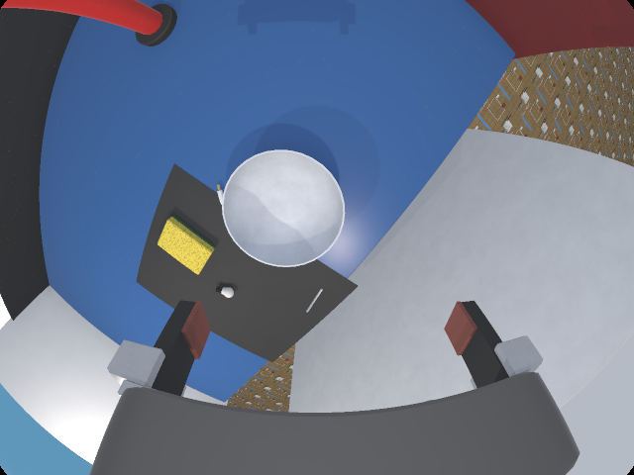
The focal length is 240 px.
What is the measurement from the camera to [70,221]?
1.455 ft

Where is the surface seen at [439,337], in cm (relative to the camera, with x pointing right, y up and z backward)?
(31.6, -25.9, -53.6)

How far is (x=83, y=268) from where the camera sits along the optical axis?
0.52 meters

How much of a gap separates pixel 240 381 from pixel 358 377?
398mm

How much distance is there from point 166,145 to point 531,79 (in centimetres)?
194.9

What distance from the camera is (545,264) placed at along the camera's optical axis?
0.35m

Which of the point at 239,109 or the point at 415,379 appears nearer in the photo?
the point at 239,109

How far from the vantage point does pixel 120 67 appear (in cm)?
29.3

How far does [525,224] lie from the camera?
44.7cm

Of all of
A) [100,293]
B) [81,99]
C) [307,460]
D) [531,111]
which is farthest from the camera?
[531,111]

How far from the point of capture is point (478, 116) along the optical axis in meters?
1.06

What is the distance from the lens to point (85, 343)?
0.57 meters

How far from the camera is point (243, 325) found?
1.847ft

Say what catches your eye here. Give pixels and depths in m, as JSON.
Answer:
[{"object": "bowl", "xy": [283, 208], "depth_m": 0.425}, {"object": "sponge", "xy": [185, 244], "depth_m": 0.438}, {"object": "bulb", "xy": [226, 291], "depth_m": 0.492}]

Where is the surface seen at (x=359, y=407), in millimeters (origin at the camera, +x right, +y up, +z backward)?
(131, -527, -619)

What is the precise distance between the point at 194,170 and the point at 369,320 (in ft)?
2.50

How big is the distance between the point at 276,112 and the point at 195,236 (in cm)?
28.1

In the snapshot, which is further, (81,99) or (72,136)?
(72,136)
